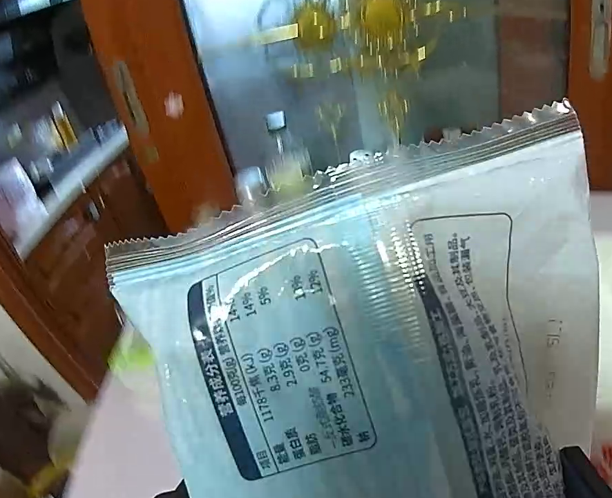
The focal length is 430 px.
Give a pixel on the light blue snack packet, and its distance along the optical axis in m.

[371, 393], 0.08 m

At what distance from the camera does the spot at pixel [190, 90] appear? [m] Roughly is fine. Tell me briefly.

Looking through the camera, the spot at pixel [190, 90] is about 0.69 m away.

